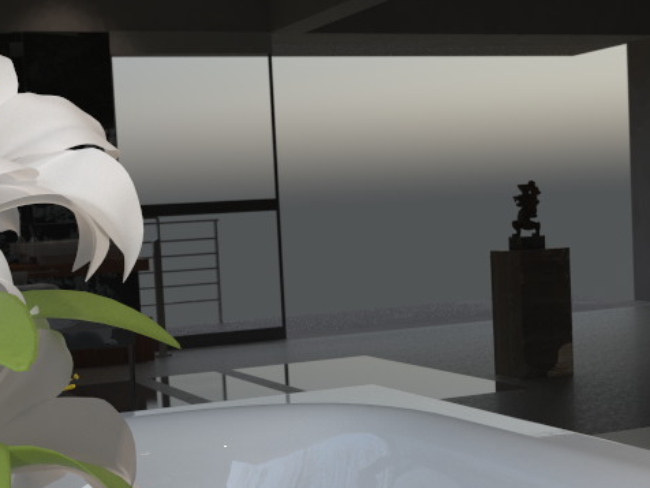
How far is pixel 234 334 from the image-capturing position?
14.1 ft

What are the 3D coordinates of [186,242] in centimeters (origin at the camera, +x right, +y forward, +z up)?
(-49, 423, 0)

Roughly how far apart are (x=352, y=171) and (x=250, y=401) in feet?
5.42

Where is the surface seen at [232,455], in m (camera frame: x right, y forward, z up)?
(-0.22, 2.83, -0.50)

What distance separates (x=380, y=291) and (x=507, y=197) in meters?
0.66

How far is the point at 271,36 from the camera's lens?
4.37 metres

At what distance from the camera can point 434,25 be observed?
4648mm

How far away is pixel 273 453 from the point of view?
9.32 ft

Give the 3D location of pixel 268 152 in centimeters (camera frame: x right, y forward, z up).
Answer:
(-20, 437, 33)

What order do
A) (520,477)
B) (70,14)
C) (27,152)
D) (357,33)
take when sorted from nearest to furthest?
(27,152) < (520,477) < (70,14) < (357,33)

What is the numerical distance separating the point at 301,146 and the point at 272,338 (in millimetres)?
701

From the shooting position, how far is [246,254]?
433 cm

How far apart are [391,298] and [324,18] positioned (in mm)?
1061

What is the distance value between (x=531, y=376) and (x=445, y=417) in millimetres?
2257

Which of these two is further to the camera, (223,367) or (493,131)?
(493,131)

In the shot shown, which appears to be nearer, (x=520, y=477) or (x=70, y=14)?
(x=520, y=477)

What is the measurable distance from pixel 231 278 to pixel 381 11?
1146 millimetres

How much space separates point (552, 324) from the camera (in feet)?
16.0

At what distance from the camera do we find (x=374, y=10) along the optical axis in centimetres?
454

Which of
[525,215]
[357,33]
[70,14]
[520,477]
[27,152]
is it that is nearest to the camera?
[27,152]

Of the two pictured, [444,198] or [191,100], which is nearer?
[191,100]

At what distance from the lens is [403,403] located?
2.87 m

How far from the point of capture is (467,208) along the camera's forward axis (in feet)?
15.5
